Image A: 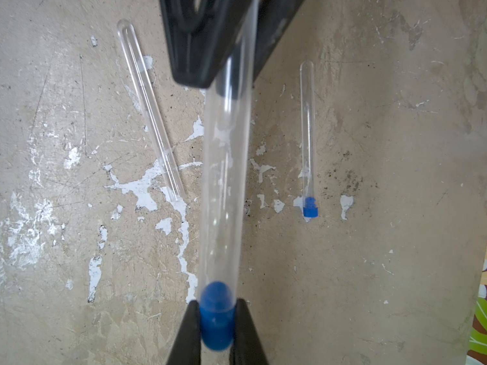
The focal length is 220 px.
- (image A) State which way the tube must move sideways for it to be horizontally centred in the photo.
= right
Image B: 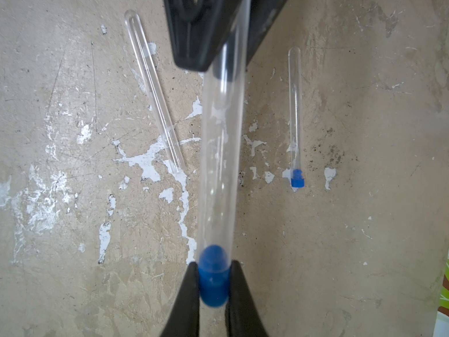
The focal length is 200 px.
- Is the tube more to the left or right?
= left
